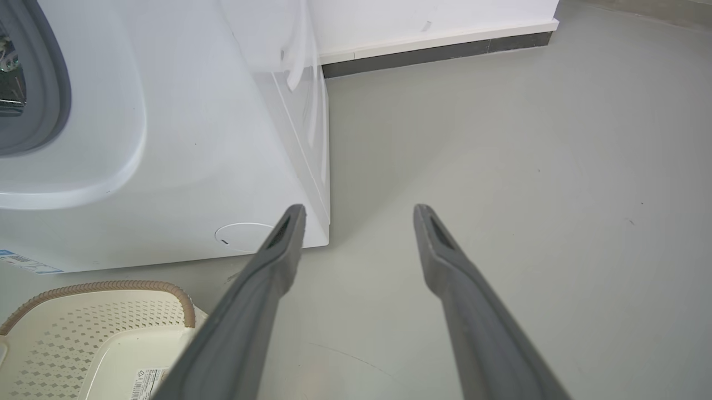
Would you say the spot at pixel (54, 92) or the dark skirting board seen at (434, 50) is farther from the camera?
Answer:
The dark skirting board seen at (434, 50)
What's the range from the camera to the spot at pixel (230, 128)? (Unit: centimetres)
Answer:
26.1 cm
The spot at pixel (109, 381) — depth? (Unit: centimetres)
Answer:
42.4 cm
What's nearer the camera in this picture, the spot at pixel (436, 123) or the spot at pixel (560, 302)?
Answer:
The spot at pixel (560, 302)
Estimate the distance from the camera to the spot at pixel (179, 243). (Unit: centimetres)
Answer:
44.3 cm
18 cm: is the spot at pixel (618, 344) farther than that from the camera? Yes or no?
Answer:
Yes
